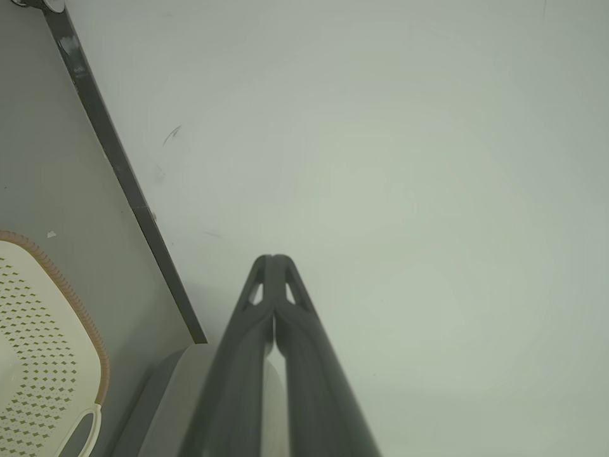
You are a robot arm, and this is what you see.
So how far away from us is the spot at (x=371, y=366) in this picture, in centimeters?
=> 99.7cm
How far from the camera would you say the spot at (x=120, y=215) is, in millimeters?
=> 676mm
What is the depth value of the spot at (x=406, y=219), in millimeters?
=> 707mm
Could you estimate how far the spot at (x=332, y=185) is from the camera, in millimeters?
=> 671mm
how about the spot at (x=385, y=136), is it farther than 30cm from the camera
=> yes
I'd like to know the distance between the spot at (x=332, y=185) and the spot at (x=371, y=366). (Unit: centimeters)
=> 63.2cm
